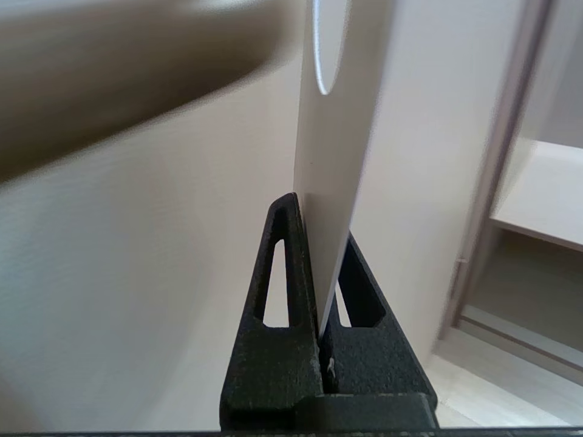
The door handle @ column 59, row 103 has a depth from the camera of 0.124 m.
Behind the spot at column 6, row 195, at a greater camera distance, sits the spot at column 569, row 79, by 0.999 m.
Between the spot at column 447, row 376 and the spot at column 438, row 171, the one that lies farther from the camera is the spot at column 447, row 376.
In this photo, of the spot at column 248, row 77 and the spot at column 552, row 237, the more distant one is the spot at column 552, row 237.
Seen from the camera, the spot at column 119, row 19 lies at a depth of 0.132 m.
